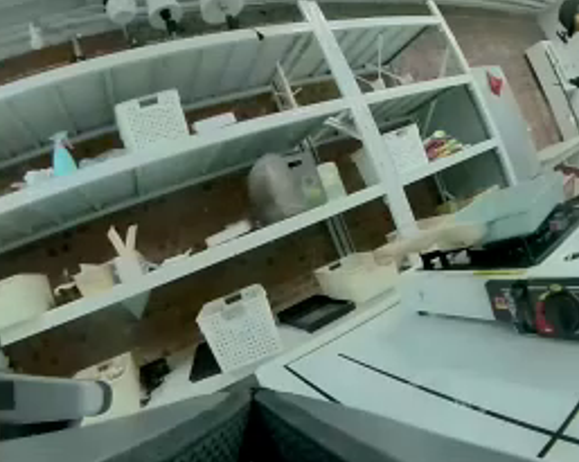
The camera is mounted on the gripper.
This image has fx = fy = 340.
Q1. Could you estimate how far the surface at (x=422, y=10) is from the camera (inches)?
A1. Roughly 111.2 in.

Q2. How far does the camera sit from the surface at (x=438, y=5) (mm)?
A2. The surface at (x=438, y=5) sits about 2990 mm away.

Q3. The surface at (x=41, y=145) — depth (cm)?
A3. Close to 145.7 cm.

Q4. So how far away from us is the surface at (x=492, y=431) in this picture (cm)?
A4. About 26.3 cm from the camera.

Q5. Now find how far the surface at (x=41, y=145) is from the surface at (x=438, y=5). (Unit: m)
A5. Roughly 3.706 m.

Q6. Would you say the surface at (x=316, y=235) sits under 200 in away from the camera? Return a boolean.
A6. true

